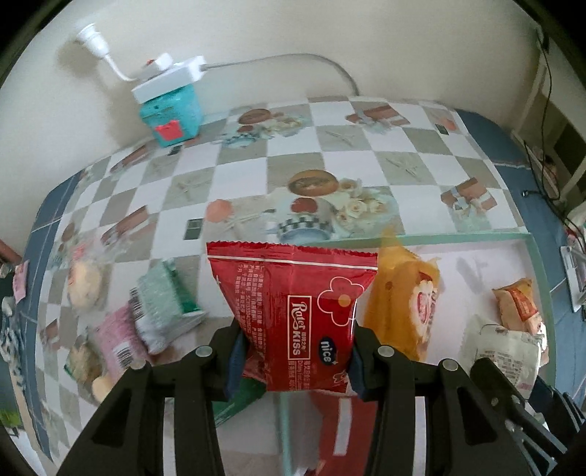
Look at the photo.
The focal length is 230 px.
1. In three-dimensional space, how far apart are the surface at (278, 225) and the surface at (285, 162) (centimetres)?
Roughly 8.9 cm.
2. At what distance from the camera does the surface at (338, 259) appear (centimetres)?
Roughly 9.1 cm.
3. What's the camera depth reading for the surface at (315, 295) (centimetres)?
Roughly 8.5 cm.
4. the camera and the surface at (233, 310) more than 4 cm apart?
Yes.
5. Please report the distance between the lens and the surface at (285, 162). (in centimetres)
Roughly 25.2 cm.
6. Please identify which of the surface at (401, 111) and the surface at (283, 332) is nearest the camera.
The surface at (283, 332).
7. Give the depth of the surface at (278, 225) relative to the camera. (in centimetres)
Roughly 21.5 cm.
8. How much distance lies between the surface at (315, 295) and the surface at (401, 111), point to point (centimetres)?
Roughly 36.6 cm.
